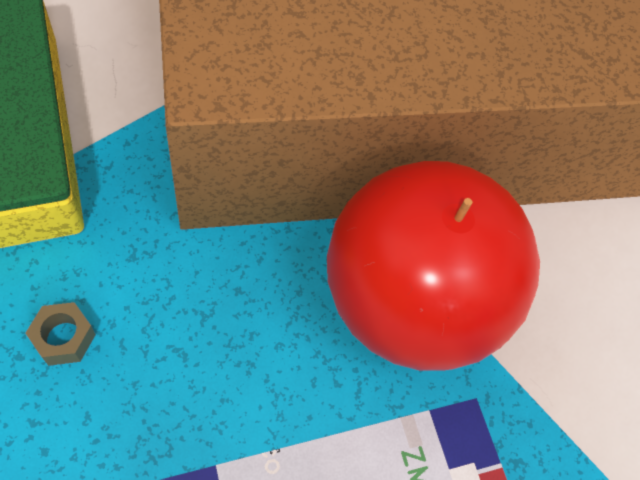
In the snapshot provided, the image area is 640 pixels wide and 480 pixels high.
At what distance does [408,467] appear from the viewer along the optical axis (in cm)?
24.4

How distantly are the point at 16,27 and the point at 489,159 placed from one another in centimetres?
19.5

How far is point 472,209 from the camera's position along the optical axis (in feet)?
0.711

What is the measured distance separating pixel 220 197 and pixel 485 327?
0.357 feet

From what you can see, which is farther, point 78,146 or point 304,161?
point 78,146

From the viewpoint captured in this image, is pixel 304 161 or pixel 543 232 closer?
pixel 304 161

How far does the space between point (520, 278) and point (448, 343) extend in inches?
1.21

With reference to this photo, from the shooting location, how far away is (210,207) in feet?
0.869

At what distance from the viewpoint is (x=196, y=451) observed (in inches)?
9.41

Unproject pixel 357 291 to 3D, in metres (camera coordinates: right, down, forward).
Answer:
(0.012, 0.017, 0.221)

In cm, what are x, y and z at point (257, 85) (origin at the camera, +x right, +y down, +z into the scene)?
(-2.1, -5.1, 22.7)

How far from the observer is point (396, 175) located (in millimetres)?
230

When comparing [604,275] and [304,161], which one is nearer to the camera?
[304,161]

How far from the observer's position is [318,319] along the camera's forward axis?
0.267 m

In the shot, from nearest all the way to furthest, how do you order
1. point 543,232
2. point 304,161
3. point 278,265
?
point 304,161
point 278,265
point 543,232

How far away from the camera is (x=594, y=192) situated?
0.300m

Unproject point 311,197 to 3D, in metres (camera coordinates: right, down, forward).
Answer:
(-0.003, -0.017, 0.269)

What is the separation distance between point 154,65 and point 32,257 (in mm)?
107

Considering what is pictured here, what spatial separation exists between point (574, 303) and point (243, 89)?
161mm

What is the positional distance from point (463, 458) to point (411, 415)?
24 millimetres

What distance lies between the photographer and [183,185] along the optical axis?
0.248 meters

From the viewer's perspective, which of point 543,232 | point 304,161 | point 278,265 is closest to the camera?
point 304,161

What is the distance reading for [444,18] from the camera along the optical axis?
251 millimetres
